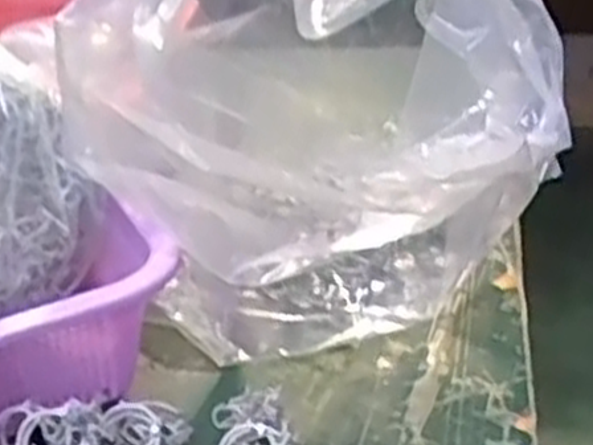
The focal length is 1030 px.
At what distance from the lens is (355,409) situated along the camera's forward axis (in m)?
0.442

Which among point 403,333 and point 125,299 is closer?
point 125,299

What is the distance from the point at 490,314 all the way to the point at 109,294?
18.7 centimetres

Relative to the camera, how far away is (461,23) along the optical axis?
461 millimetres

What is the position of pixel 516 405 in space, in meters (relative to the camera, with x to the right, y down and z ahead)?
(0.094, 0.078, 0.435)

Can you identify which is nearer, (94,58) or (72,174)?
(94,58)

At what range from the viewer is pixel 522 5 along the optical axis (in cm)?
44.9

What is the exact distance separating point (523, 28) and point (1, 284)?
0.807 feet

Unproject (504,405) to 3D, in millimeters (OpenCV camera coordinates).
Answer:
(89, 79, 437)

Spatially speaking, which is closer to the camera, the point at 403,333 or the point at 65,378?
the point at 65,378

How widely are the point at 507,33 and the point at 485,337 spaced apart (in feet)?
0.465

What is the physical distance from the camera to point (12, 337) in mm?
390

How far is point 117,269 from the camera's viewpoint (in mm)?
469

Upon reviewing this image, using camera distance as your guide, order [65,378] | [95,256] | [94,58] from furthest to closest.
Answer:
[95,256], [65,378], [94,58]

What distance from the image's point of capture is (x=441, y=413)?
0.433 metres

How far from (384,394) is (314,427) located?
3.8 cm

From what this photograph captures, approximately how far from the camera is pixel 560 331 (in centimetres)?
166.5

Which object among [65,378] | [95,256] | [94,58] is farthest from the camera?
[95,256]

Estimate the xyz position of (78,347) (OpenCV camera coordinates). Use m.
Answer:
(-0.086, 0.049, 0.416)

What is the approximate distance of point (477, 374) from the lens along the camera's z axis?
455 mm

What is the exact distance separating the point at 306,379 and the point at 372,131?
0.198 meters

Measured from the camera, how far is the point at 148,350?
485 mm
